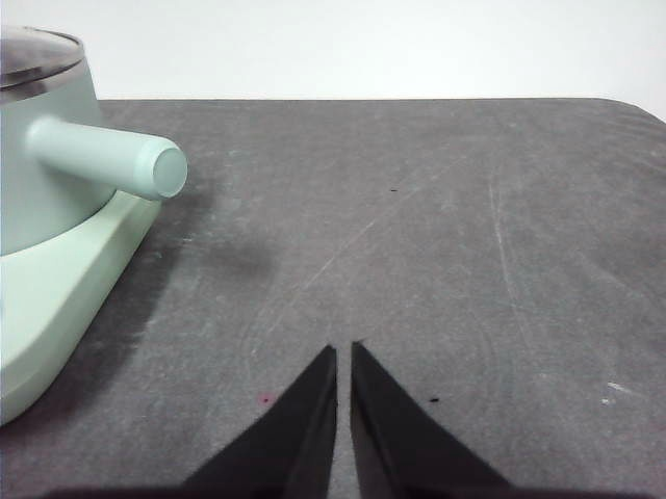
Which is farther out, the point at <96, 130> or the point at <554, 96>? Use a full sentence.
When the point at <96, 130> and the point at <554, 96> are compared by camera distance, the farther is the point at <554, 96>.
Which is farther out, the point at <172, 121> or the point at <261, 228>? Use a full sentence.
When the point at <172, 121> and the point at <261, 228> are compared by camera distance, the farther is the point at <172, 121>.
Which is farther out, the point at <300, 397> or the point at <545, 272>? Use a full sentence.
When the point at <300, 397> and the point at <545, 272> are compared by camera distance, the farther is the point at <545, 272>.
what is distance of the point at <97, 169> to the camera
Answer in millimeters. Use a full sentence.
The camera depth at the point at <97, 169> is 233 millimetres.
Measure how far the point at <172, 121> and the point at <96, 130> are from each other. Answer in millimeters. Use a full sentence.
A straight line from the point at <172, 121> to the point at <96, 130> would be 384 millimetres long.
